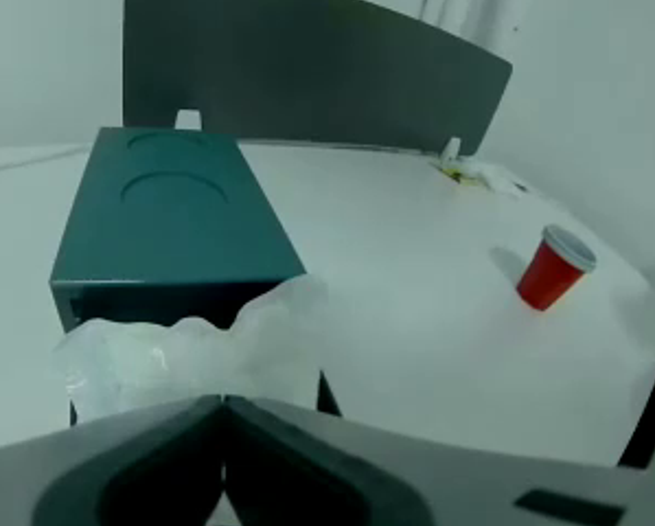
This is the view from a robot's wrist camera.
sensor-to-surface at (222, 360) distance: 124 mm.
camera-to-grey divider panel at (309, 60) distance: 457 mm.
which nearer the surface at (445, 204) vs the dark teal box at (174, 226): The dark teal box at (174, 226).
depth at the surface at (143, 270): 163 mm.
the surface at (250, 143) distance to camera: 515 mm.
